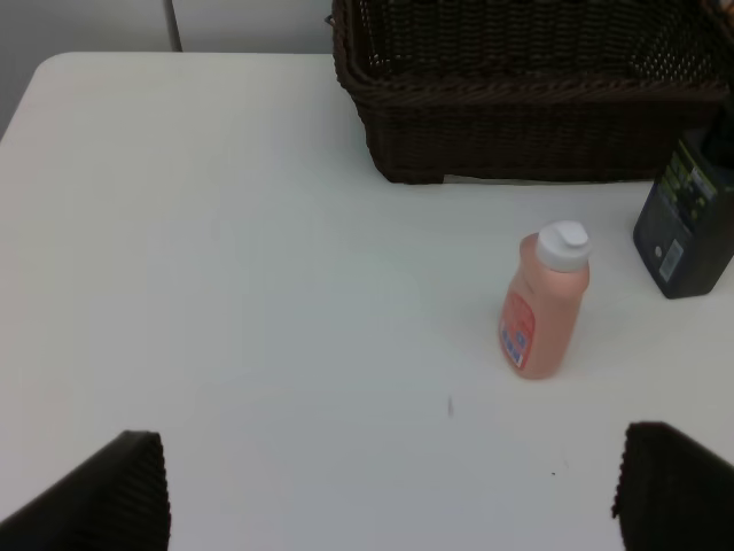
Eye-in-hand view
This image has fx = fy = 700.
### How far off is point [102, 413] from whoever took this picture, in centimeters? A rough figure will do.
Approximately 42cm.

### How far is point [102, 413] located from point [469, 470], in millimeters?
Around 220mm, point to point.

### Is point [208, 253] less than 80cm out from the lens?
Yep

